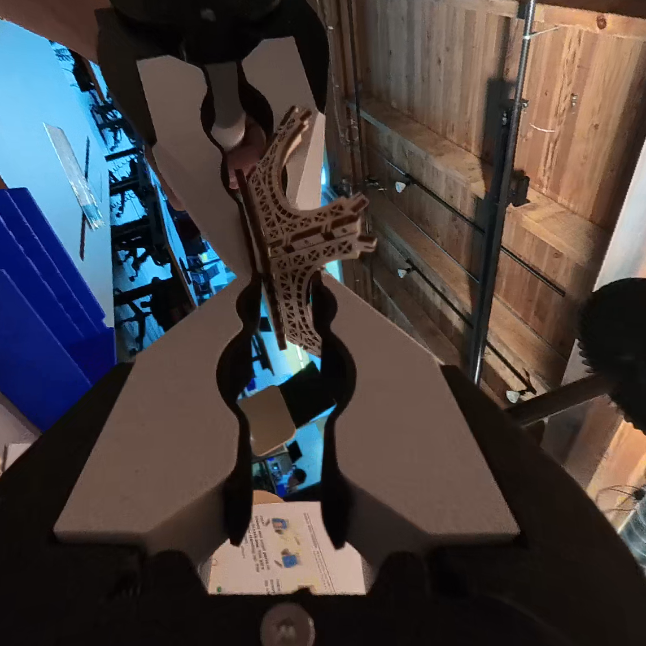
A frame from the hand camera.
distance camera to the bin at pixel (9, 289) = 46 cm.
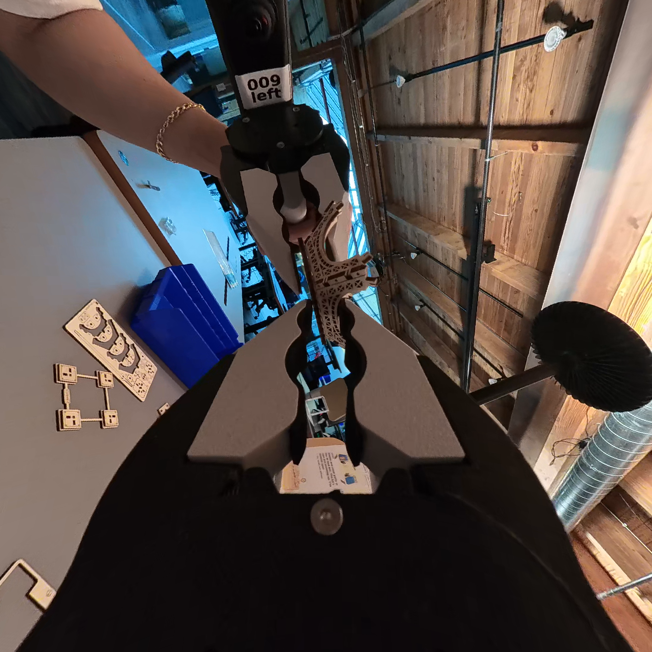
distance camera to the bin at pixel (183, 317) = 51 cm.
